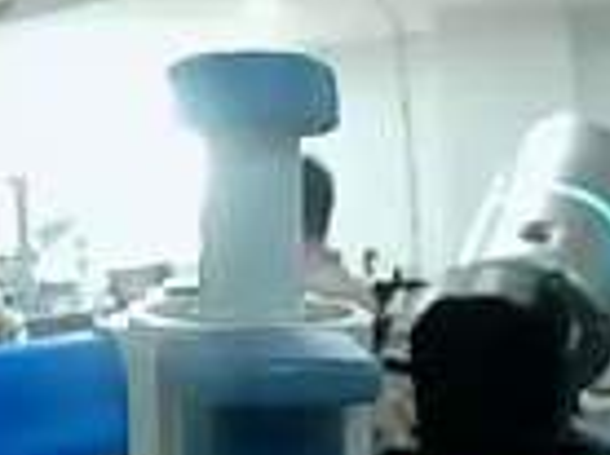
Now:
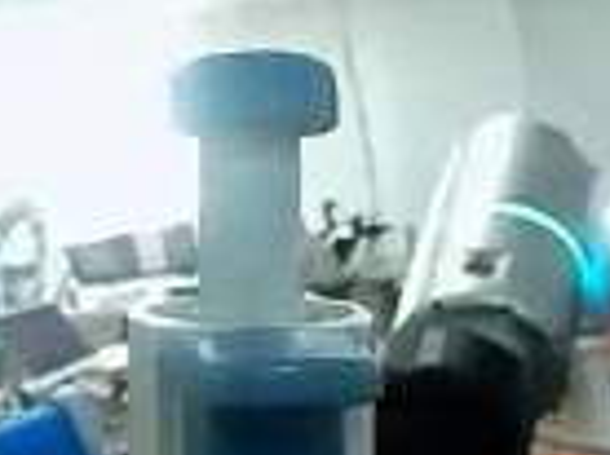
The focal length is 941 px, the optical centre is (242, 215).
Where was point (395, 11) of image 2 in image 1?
[456, 66]
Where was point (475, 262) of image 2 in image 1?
[530, 231]
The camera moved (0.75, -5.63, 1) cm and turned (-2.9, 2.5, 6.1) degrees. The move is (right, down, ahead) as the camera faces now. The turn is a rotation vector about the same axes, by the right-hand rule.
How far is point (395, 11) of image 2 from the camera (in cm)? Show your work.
In image 1: (456, 66)
Lens distortion: too large to triangulate
Estimated depth ≈ 552.2 cm
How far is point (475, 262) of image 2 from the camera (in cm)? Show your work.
In image 1: (530, 231)
Lens distortion: too large to triangulate
Estimated depth ≈ 46.3 cm
